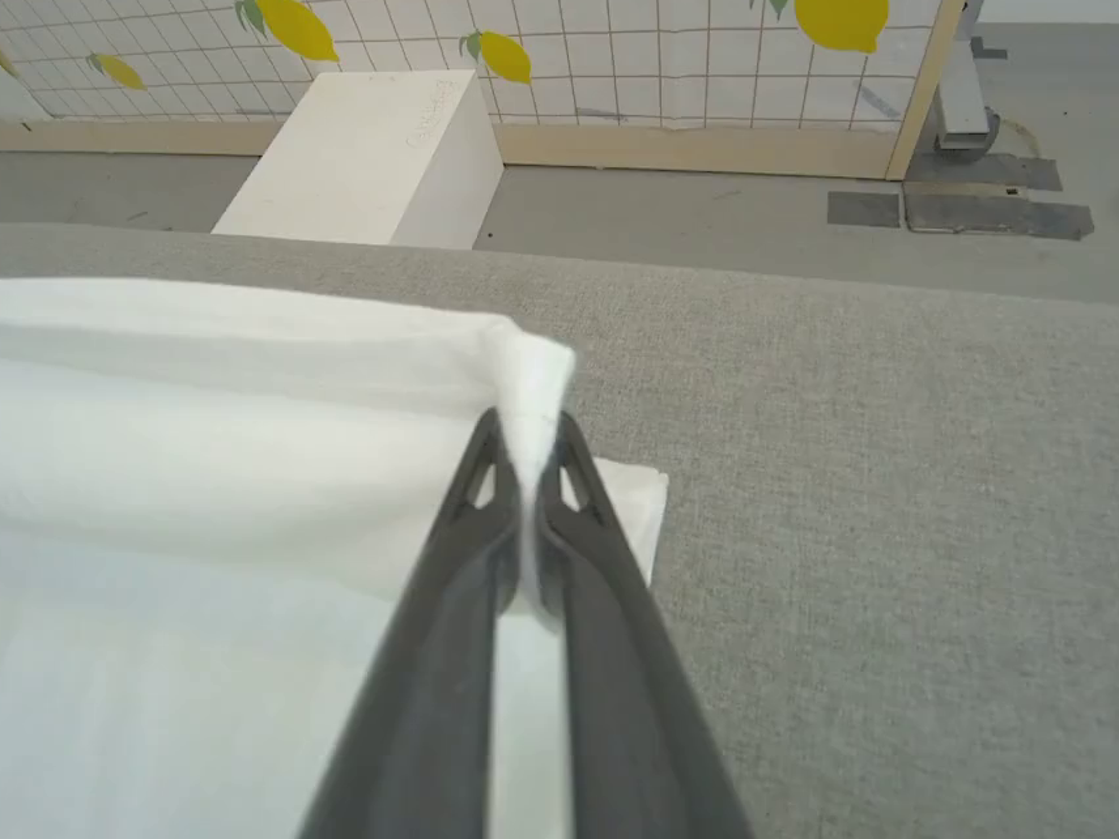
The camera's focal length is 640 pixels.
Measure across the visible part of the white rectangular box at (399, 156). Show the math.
Physical span ≈ 27.7 cm
Opposite edges: (269, 149), (501, 162)
Apparent span = √((501 - 269)² + (162 - 149)²) = 232 px
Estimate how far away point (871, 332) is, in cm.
22.8
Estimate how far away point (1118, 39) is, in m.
0.665
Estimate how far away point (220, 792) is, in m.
0.179
